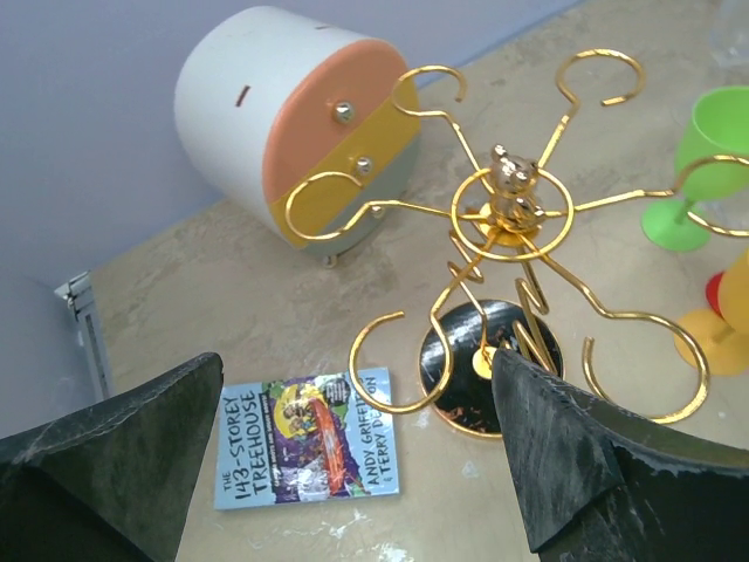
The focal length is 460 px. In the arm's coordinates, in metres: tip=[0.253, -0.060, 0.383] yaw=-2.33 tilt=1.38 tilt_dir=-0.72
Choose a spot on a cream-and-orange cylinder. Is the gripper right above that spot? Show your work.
Cream-and-orange cylinder: at (282, 96)
Going straight down, the gripper lands at: (442, 493)
Gap right in the image ~ -0.101 m
Gap up in the image ~ 0.303 m
Image right, in the arm's axes = (cos(yaw), sin(yaw)) = (cos(-2.33), sin(-2.33)) = (-0.688, -0.725)
Image up, in the arm's axes = (-sin(yaw), cos(yaw)) = (0.725, -0.688)
Move = gap right * image right + gap up * image up = -0.101 * (-0.688, -0.725) + 0.303 * (0.725, -0.688) = (0.289, -0.135) m
Goal = tip + move = (0.253, -0.060) + (0.289, -0.135) = (0.542, -0.195) m
Length of the move = sqrt(0.289**2 + (-0.135)**2) = 0.319 m
Lined up (within 0.02 m)? 0.319 >= 0.02, so no
